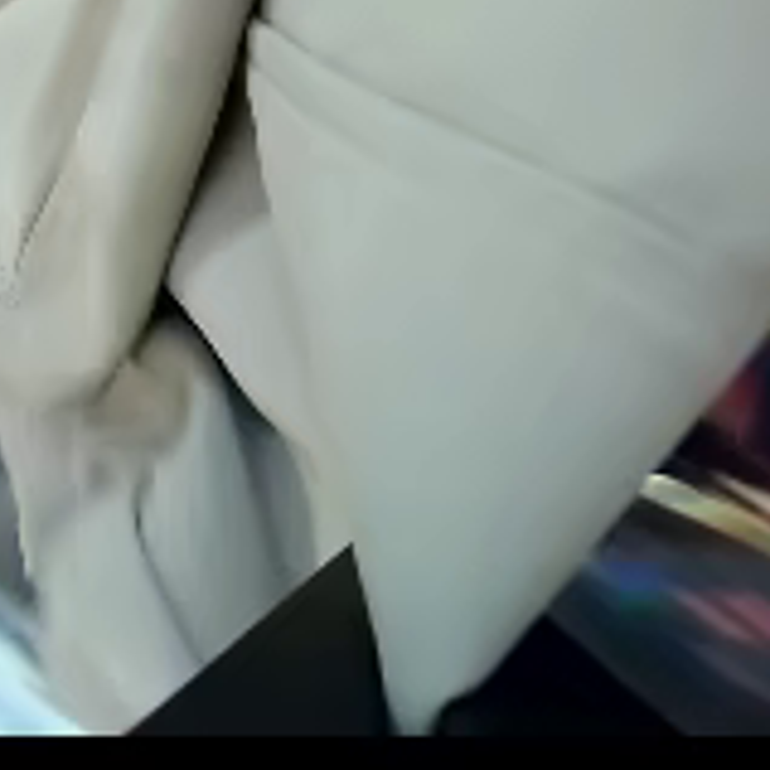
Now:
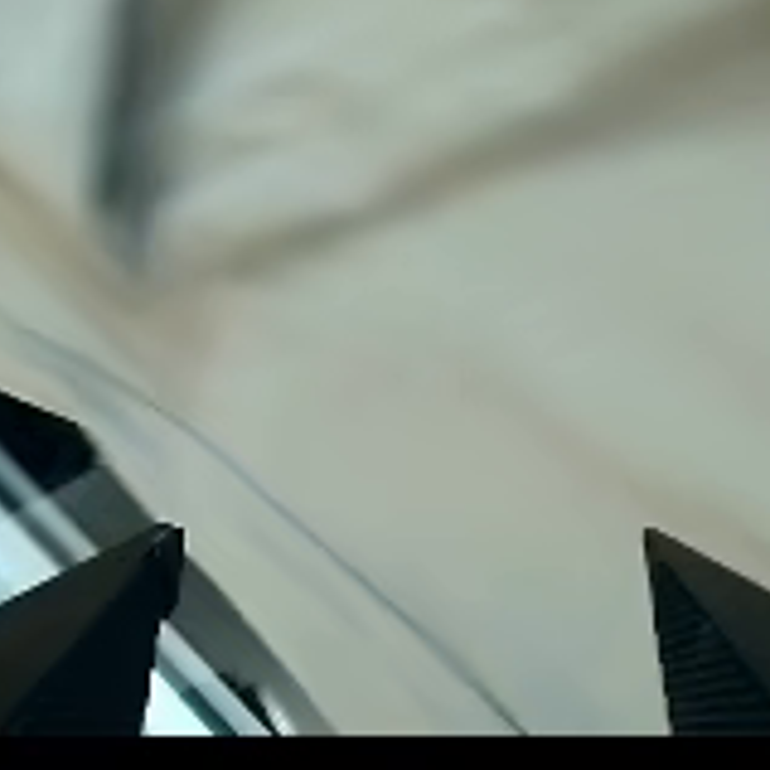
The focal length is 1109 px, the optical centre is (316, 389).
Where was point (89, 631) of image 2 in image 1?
on the gripper
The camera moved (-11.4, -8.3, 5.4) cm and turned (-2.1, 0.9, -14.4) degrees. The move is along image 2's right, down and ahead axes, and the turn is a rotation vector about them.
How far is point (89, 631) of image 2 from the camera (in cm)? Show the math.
Match in image 1: it moves with the camera, so can't triangulate
Depth ≈ 13.1 cm
